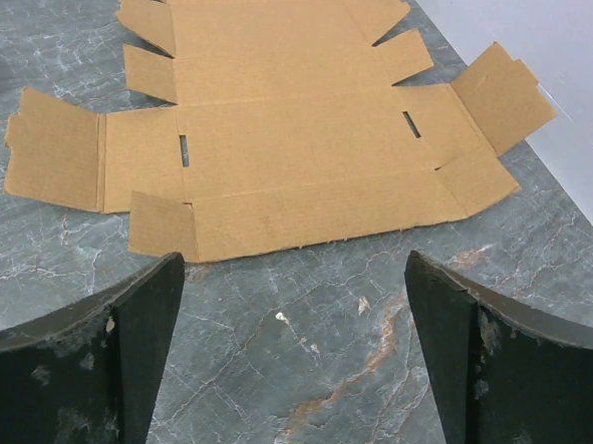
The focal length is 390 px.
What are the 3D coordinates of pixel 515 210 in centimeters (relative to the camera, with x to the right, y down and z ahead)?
(15.5, -0.8, 27.6)

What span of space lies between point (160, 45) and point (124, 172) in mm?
123

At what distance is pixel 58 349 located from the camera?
0.073 m

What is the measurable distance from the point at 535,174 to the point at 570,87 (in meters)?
0.094

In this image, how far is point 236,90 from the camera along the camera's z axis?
0.310m

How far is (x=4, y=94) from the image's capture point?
28.6 centimetres

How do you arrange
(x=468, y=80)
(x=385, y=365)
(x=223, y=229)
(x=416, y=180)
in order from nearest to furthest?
(x=385, y=365)
(x=223, y=229)
(x=416, y=180)
(x=468, y=80)

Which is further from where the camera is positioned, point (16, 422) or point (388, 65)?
point (388, 65)

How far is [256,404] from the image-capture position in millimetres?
195

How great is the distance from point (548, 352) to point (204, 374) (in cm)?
17.0

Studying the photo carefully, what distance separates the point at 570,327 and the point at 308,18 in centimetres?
37.1

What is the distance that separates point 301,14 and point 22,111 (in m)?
0.261

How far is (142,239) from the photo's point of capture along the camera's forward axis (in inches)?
8.22

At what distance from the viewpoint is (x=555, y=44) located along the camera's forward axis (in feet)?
1.066

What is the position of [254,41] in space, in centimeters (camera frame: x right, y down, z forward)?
(-3.8, -16.1, 34.7)

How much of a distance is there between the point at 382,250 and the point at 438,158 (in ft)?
0.313

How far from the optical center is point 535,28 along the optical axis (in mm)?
337

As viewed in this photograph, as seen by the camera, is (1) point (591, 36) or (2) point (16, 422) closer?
(2) point (16, 422)

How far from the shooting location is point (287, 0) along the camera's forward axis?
1.277ft

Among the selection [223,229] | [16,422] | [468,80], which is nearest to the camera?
[16,422]

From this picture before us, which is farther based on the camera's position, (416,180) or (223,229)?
(416,180)

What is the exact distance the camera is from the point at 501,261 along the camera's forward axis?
25.3cm

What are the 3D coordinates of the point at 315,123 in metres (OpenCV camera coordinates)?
(0.015, -0.076, 0.301)
